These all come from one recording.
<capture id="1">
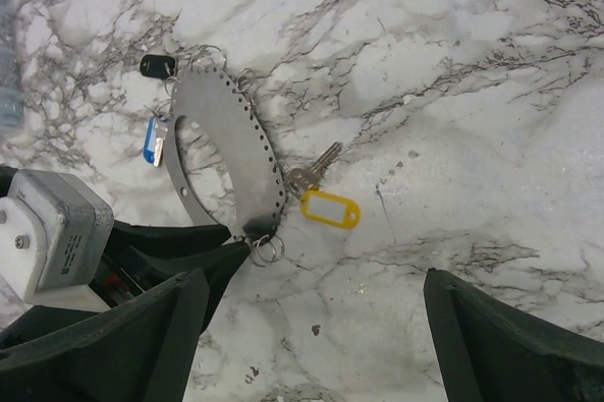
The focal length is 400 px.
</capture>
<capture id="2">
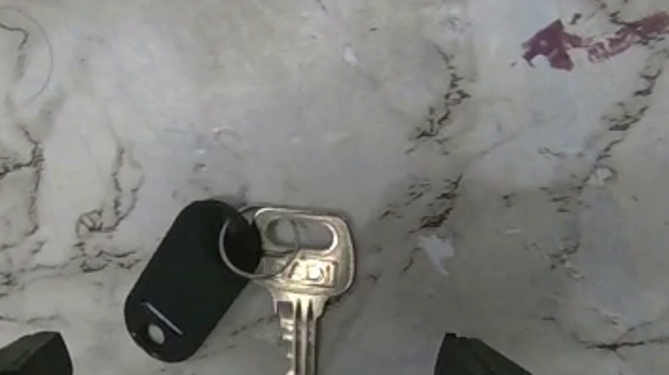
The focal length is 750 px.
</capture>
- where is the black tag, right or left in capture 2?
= left
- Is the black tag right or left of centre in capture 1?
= left
